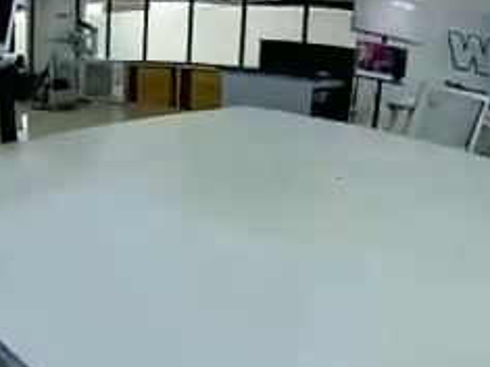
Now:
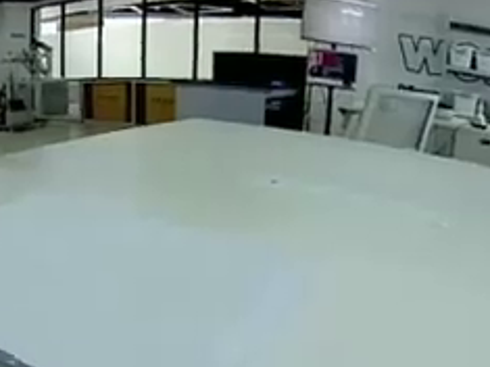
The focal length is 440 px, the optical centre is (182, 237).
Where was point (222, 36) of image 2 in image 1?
[269, 24]
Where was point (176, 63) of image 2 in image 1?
[222, 49]
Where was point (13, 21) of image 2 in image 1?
[59, 2]
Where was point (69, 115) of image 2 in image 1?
[113, 97]
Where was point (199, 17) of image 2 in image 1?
[246, 5]
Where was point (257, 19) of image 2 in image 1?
[306, 9]
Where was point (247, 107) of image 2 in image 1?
[293, 97]
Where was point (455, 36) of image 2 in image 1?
out of view
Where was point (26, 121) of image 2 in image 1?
[69, 101]
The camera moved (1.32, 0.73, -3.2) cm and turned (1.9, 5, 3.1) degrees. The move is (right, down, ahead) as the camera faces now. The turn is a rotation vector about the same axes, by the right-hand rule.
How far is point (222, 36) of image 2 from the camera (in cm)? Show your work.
Match in image 1: (269, 24)
Lens distortion: too large to triangulate
Depth ≈ 538.3 cm
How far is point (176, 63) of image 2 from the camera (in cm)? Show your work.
Match in image 1: (222, 49)
Lens distortion: too large to triangulate
Depth ≈ 556.1 cm
